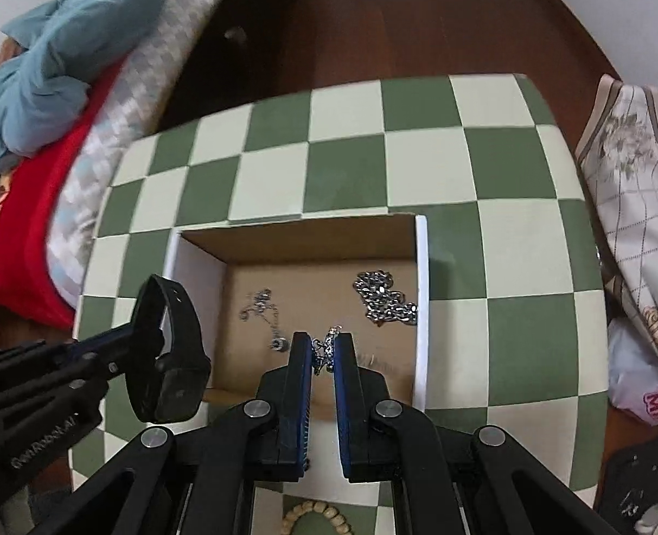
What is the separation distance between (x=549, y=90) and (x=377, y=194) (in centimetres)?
91.6

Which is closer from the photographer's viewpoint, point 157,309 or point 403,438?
point 403,438

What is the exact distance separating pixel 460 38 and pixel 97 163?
114.0 centimetres

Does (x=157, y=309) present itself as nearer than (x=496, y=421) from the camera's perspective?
Yes

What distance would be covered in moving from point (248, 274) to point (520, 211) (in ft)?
0.799

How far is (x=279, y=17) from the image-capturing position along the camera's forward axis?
1.196 m

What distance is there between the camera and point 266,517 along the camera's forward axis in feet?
0.733

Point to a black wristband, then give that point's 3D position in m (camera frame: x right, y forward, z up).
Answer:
(172, 350), at (-0.074, 0.143, -0.040)

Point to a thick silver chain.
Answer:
[383, 298]

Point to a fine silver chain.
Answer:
(324,350)

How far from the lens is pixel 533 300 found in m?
0.223

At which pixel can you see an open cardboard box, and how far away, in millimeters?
(422, 300), 177 millimeters

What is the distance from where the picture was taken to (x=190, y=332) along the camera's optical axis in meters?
0.155

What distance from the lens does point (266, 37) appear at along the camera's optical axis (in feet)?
3.788

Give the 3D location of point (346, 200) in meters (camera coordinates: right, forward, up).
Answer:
(0.015, 0.291, 0.059)

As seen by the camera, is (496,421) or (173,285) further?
(496,421)

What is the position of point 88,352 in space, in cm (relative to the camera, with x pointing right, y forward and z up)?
(-11.5, 12.7, -4.2)

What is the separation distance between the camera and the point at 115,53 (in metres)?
0.468

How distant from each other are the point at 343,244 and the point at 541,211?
17.2cm

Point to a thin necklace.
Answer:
(264,312)

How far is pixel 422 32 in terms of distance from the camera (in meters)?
0.941

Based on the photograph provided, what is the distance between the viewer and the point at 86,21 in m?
0.328
